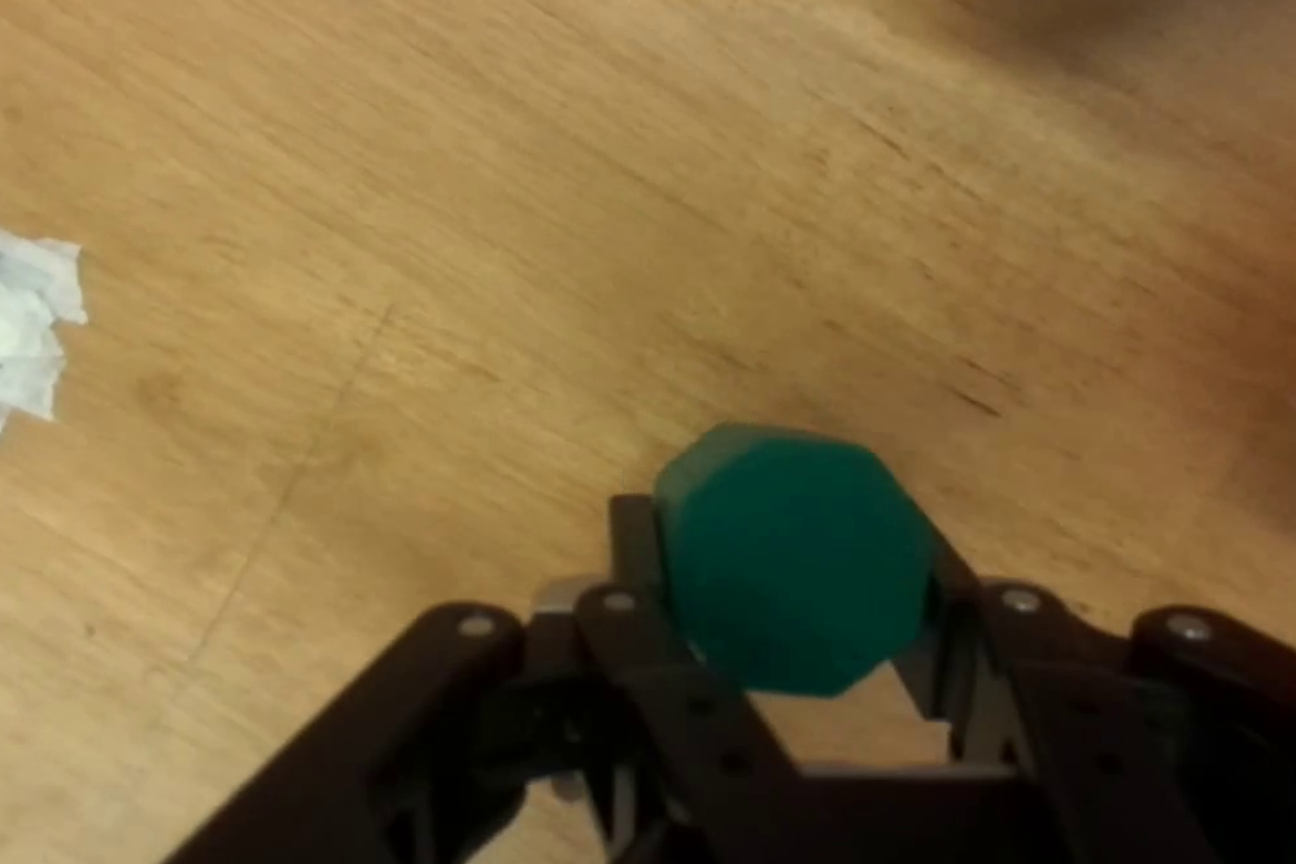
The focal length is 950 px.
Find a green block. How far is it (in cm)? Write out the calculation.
Pixel: (798, 535)
Opposite edges: (664, 546), (929, 578)
Apparent span = √((929 − 664)² + (578 − 546)²) = 267 px
Actual span ≈ 3.9 cm
Distance from the camera = focal length × actual span ÷ apparent span = 950 × 3.9 ÷ 267 = 13.9 cm
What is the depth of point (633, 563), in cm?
14.0
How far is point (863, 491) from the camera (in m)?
0.137
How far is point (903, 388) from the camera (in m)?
0.186
